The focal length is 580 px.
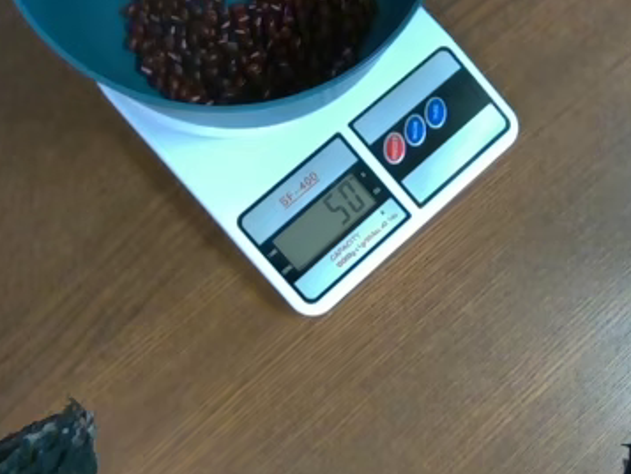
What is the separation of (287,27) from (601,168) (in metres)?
0.19

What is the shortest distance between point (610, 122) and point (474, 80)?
3.41 inches

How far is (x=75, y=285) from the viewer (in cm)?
30.3

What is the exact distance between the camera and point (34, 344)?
0.30 m

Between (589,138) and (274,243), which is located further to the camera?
(589,138)

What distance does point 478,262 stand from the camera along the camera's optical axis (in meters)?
0.30

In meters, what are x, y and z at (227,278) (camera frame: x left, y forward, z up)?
(0.045, 0.301, -0.022)

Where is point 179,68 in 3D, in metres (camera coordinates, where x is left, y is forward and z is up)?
(0.062, 0.276, 0.078)

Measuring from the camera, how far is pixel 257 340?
0.30 metres

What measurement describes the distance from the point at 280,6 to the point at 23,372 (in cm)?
21.9

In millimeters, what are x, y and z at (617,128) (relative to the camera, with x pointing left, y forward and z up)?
(-171, 310, 62)

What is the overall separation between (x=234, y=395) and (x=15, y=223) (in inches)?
5.64

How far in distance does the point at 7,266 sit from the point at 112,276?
0.05m

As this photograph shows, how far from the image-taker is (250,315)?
11.73 inches

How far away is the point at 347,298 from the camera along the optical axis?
11.73 inches

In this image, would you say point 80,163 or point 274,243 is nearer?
point 274,243

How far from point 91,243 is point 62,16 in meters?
0.11

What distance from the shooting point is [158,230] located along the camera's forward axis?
1.007ft

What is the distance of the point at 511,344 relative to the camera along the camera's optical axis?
29.2 centimetres

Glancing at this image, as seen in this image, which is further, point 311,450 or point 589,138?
point 589,138

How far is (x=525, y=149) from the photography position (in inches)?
12.18
